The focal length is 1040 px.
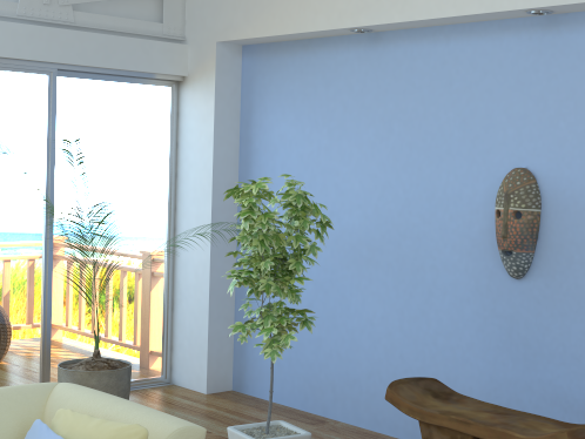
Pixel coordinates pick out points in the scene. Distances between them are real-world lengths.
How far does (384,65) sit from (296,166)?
3.00 ft

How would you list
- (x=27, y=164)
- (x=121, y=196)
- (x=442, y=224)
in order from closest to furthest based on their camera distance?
(x=442, y=224) < (x=27, y=164) < (x=121, y=196)

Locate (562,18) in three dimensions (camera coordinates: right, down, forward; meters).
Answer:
(1.25, -0.94, 4.74)

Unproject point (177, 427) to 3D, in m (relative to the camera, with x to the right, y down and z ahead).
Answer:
(-0.34, 0.63, 3.21)

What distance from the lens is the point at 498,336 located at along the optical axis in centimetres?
506

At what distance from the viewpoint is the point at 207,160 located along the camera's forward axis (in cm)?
659

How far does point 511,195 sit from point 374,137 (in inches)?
42.9

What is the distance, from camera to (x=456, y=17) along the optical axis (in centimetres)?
501

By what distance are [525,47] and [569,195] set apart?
29.8 inches

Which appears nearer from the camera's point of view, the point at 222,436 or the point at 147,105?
the point at 222,436

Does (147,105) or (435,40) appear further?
(147,105)

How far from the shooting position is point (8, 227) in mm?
6123

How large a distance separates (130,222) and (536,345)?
2883 mm

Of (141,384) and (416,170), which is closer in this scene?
(416,170)

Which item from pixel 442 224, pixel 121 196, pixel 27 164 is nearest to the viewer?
pixel 442 224

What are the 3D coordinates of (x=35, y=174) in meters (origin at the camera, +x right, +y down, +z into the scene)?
(-1.48, -0.26, 6.21)

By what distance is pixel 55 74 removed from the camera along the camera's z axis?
20.4ft

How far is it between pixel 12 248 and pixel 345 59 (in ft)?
7.21

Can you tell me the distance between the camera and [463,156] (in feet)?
17.1

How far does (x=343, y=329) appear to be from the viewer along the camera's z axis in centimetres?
593

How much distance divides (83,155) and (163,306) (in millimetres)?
1132

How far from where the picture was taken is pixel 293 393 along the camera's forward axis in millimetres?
6277

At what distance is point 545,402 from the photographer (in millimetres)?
4843
